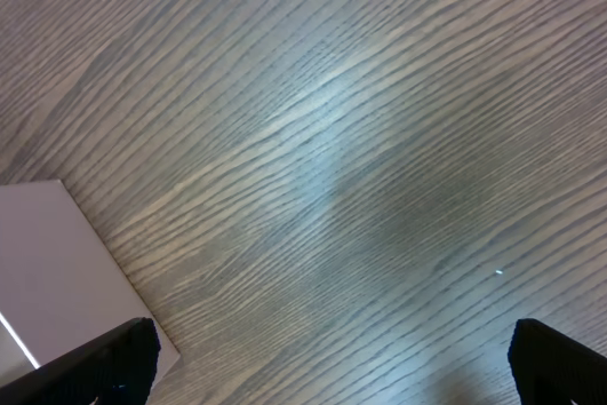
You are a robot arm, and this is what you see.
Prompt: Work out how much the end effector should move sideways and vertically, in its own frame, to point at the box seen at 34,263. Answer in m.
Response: Left: 0.202 m, then down: 0.070 m.

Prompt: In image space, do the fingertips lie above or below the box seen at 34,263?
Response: Below.

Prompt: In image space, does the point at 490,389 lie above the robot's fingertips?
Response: No.

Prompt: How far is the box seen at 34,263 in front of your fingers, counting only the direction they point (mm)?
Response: Approximately 138 mm.

